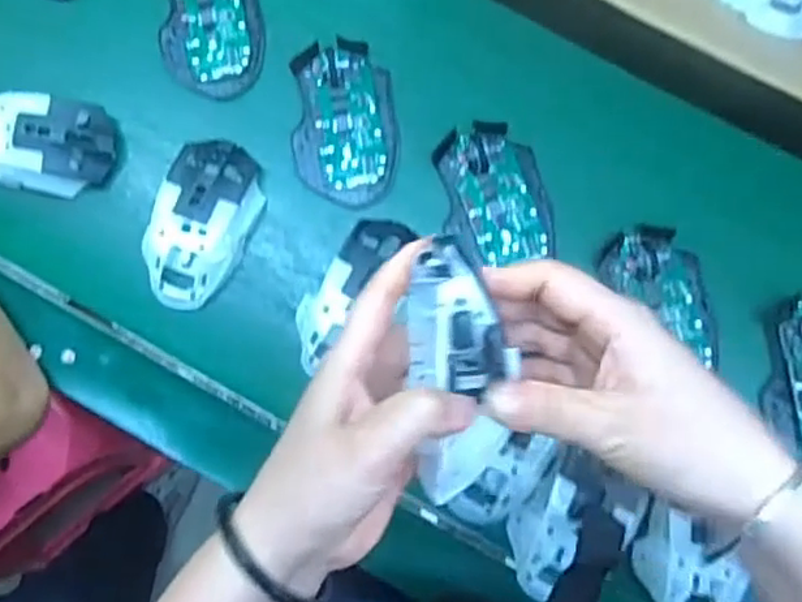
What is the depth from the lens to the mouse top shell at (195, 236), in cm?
54.2
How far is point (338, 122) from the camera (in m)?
0.549
